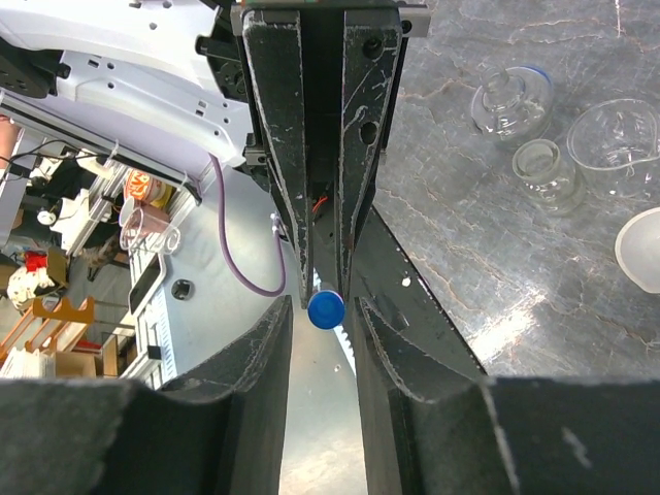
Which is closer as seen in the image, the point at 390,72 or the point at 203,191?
the point at 390,72

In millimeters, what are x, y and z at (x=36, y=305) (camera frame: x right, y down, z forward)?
(-1650, 325, 2258)

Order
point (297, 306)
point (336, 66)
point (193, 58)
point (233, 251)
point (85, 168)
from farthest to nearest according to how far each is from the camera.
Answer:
point (85, 168) > point (233, 251) > point (297, 306) > point (193, 58) > point (336, 66)

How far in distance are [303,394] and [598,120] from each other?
1.427 ft

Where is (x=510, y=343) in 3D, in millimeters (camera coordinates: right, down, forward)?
(166, 87, 364)

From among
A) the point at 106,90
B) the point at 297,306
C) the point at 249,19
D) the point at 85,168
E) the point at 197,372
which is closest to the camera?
the point at 197,372

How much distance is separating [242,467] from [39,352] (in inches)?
116.72

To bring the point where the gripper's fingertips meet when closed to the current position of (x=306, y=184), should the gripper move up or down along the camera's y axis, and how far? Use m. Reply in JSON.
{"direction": "up", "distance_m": 0.049}

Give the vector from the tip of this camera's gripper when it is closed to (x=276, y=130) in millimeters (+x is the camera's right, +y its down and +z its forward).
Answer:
(-19, -70, 18)

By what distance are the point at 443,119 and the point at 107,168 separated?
1106mm

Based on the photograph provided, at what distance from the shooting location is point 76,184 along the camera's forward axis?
129.1 centimetres

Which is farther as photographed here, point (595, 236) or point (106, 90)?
point (106, 90)

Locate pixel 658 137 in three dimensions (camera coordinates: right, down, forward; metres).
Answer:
(0.276, -0.092, 0.333)

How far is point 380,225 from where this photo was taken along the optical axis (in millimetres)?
505

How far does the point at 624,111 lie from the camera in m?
0.353

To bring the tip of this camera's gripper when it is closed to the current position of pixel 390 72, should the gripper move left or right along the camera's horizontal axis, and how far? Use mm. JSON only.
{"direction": "right", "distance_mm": 26}

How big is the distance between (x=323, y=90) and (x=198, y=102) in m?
0.314

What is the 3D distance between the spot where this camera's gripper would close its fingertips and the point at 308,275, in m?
0.034

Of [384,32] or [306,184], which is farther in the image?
[306,184]

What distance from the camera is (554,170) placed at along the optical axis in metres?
0.311

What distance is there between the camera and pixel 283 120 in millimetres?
165

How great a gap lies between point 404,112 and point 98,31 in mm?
360

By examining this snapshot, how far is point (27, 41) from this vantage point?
320 millimetres

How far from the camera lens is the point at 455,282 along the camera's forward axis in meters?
0.418

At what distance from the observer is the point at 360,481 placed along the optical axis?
0.422m

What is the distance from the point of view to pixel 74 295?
12.154 ft

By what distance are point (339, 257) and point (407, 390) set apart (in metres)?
0.119
